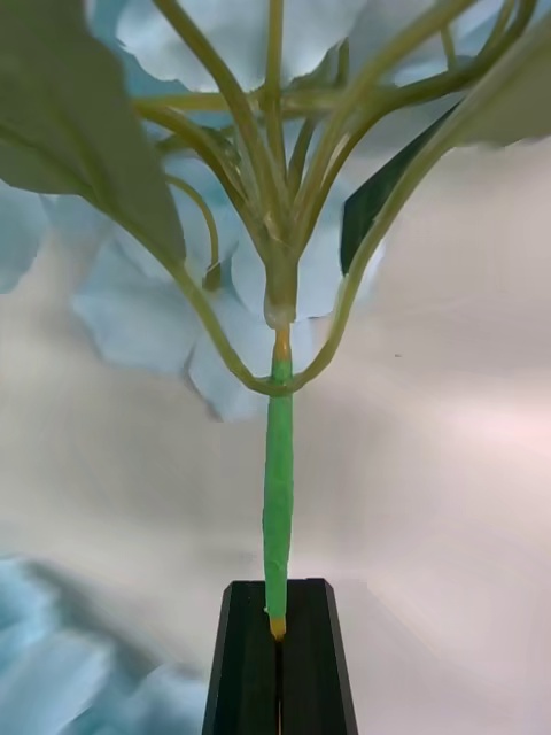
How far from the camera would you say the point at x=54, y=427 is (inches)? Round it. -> ~5 inches
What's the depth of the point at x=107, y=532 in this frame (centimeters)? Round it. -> ~14 centimeters
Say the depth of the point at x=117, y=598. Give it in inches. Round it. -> ~5 inches
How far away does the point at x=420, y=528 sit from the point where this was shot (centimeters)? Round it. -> ~12 centimeters
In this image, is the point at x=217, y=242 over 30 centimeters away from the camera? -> No
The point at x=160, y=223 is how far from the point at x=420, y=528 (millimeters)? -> ~104 millimeters
